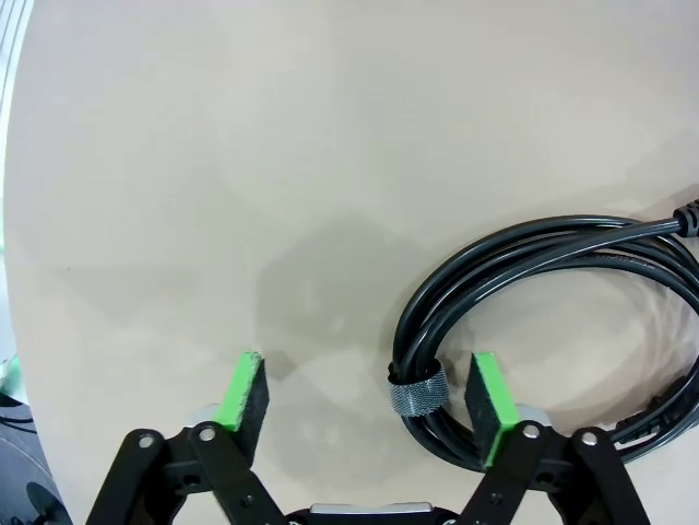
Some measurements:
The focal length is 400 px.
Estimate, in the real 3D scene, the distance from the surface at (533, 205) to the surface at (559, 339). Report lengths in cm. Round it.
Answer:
approximately 6 centimetres
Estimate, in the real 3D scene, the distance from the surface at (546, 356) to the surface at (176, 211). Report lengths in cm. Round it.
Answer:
approximately 16 centimetres
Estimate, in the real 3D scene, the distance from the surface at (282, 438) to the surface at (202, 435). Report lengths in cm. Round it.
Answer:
approximately 8 centimetres
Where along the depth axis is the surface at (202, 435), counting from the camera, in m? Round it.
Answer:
approximately 0.09 metres
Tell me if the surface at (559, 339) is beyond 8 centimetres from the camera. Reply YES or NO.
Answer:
YES
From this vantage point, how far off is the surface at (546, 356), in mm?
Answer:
approximately 147 millimetres
